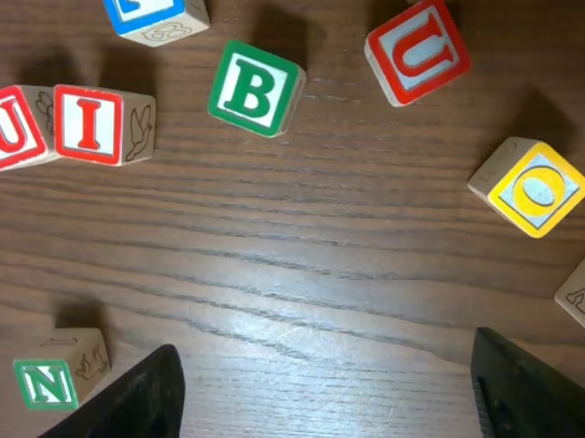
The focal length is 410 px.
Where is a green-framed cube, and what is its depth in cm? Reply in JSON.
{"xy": [259, 82], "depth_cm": 15.6}
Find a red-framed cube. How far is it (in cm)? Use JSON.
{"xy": [103, 117], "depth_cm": 16.4}
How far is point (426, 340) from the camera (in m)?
0.213
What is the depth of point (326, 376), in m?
0.224
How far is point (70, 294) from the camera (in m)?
0.223
